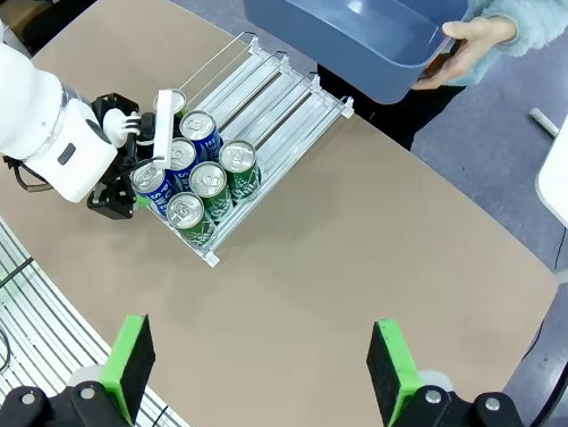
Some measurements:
[request] Need depth of the rectangular blue plastic bin @ (x=352, y=5) from the camera. (in mm) Digits only.
[reply] 548
[request] Camera-to-pixel (x=25, y=354) range in mm? Digits only.
[reply] 722
[request] Is it pixel (x=236, y=144) or pixel (x=239, y=89) that's farther from the camera?
[reply] pixel (x=239, y=89)
[request] Identify whichever of pixel (x=75, y=253) and pixel (x=553, y=357) lies farther from the camera.
[reply] pixel (x=553, y=357)
[request] Give me the direct distance from the rectangular blue plastic bin @ (x=352, y=5) to pixel (x=75, y=253). (in mm) Digits only.
[reply] 617
